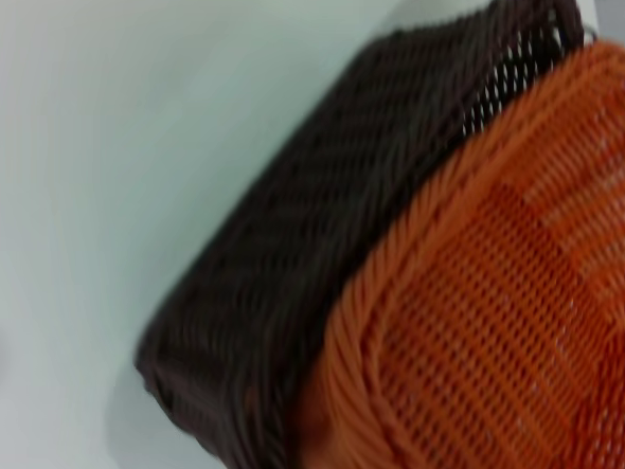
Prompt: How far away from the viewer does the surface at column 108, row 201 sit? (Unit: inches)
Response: Roughly 11.1 inches.

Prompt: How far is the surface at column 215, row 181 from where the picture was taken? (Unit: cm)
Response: Close to 31.9 centimetres.

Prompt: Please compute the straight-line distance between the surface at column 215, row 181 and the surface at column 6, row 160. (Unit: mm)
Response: 97 millimetres or so.

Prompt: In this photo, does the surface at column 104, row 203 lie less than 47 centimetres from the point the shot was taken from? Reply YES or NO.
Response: YES

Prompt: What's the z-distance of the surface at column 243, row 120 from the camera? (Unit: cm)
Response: 32.7 centimetres, roughly.

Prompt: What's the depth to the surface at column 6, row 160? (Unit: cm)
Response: 25.1 centimetres.

